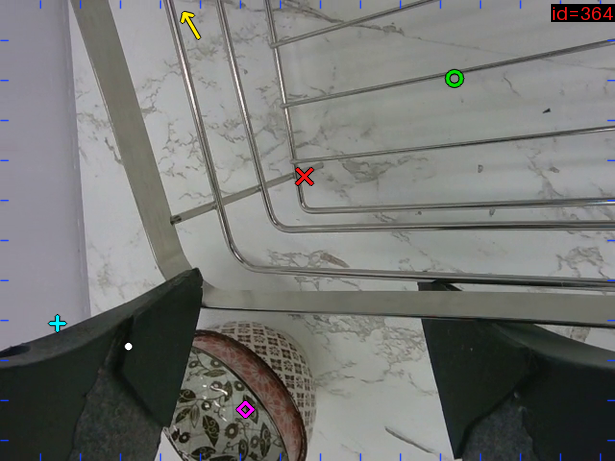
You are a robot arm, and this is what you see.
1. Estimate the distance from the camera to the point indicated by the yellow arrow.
24.5 centimeters.
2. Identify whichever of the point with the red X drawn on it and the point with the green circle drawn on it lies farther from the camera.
The point with the red X drawn on it.
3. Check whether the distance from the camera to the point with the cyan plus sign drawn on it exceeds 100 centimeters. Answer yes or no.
No.
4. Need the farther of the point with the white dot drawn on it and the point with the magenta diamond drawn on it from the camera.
The point with the magenta diamond drawn on it.
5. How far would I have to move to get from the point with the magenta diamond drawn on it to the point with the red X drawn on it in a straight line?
18.0 centimeters.
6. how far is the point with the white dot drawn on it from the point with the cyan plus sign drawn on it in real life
39.8 centimeters.
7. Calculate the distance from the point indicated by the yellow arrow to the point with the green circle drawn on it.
18.0 centimeters.
